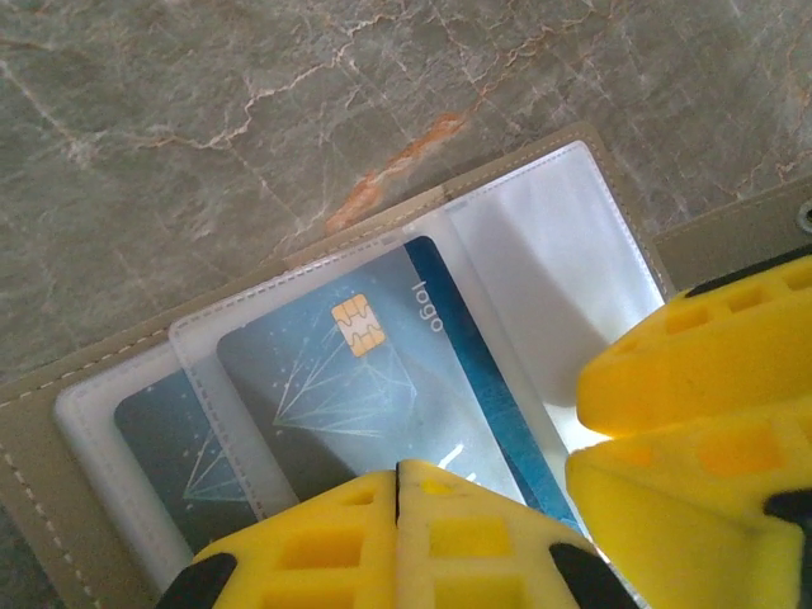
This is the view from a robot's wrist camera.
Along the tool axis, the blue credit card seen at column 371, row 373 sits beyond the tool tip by 18 millimeters.
